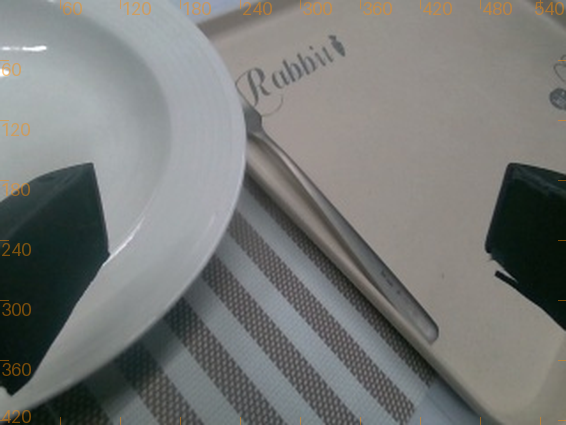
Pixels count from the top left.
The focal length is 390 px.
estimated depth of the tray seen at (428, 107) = 0.253 m
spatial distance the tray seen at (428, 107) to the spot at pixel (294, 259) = 0.148 m
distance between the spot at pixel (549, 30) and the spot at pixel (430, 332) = 0.343 m
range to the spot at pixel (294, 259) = 0.178 m
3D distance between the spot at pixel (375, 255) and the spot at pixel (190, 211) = 0.093 m
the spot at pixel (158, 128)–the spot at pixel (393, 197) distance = 0.125 m
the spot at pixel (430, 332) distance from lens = 0.175 m
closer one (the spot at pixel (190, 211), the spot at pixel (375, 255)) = the spot at pixel (190, 211)
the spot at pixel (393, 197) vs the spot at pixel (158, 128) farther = the spot at pixel (393, 197)
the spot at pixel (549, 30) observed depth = 0.362 m
